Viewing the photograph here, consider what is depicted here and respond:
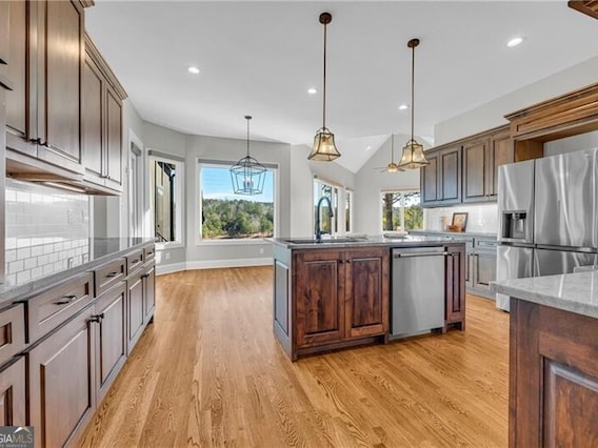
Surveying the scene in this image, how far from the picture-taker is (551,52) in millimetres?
3008

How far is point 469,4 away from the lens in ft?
7.58

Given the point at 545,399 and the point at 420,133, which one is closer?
the point at 545,399

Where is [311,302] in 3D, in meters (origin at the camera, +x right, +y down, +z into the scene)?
(0.10, 0.63, 2.35)

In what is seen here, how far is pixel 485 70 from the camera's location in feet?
11.1

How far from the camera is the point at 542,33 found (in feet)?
8.83

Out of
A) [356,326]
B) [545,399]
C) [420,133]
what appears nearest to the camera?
[545,399]

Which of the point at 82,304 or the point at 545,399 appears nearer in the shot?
the point at 545,399

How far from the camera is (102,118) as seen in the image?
247 centimetres

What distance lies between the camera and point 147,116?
17.2 ft

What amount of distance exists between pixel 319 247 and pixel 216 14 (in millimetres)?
2146

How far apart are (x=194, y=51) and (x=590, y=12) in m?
3.10

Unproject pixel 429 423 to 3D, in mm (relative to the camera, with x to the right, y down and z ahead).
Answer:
(715, 1095, 1605)

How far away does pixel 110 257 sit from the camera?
1762 millimetres

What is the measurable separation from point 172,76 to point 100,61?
1.41m

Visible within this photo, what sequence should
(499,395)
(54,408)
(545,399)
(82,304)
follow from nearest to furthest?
(545,399)
(54,408)
(82,304)
(499,395)

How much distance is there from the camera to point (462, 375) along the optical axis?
6.84 ft

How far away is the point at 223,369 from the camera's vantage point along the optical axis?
7.23 ft

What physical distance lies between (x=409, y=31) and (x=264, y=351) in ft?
10.2

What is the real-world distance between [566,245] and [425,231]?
90.7 inches

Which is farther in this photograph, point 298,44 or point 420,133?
point 420,133

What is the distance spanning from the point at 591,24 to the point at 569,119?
84cm

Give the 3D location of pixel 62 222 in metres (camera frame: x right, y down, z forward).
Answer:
(-1.96, -0.01, 2.50)
